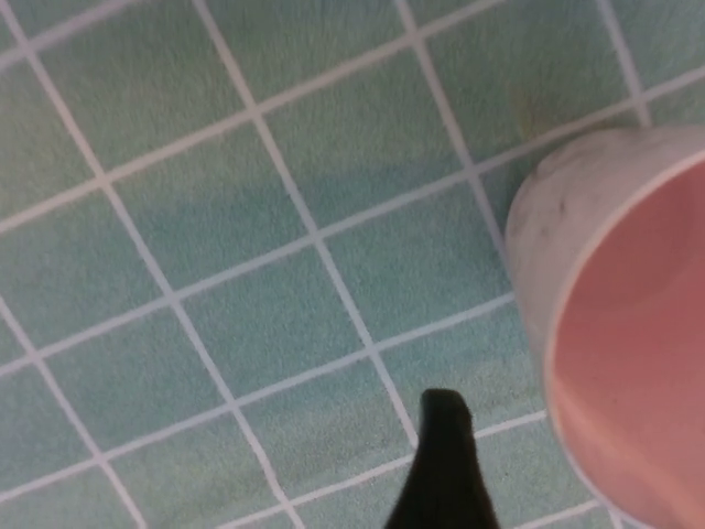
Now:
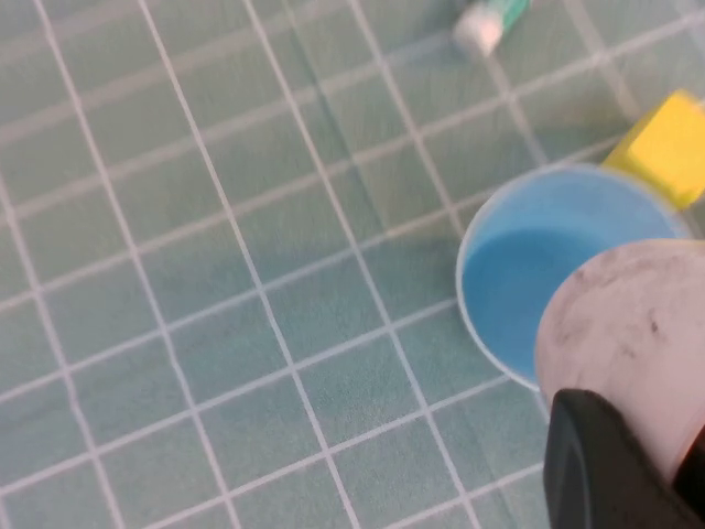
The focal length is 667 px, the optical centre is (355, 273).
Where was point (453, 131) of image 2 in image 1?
out of view
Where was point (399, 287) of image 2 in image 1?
out of view
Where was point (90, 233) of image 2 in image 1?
out of view
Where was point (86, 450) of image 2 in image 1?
out of view
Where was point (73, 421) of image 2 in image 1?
out of view
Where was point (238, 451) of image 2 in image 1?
[105, 105]
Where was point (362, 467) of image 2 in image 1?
[312, 128]
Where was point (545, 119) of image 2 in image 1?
out of view
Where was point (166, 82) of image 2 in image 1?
out of view
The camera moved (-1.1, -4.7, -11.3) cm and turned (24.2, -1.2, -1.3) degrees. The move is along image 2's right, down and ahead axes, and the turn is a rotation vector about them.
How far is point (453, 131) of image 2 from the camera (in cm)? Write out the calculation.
Match in image 1: out of view, so can't triangulate
Depth by eye ≈ 32.1 cm
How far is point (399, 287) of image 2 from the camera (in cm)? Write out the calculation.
Match in image 1: out of view, so can't triangulate
Depth by eye ≈ 30.9 cm
